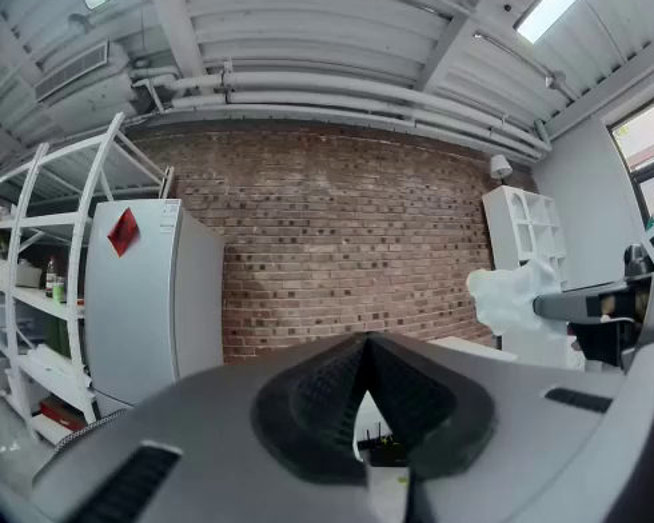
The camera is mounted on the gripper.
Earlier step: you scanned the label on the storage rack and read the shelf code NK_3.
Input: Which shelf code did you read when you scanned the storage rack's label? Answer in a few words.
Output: Shelf code NK_3
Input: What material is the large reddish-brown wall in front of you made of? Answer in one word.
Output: Brick
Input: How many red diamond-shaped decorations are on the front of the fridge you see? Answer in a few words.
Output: Just one
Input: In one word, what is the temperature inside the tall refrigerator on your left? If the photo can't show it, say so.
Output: Unknown
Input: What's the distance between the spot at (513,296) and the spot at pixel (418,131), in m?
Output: 1.92 metres
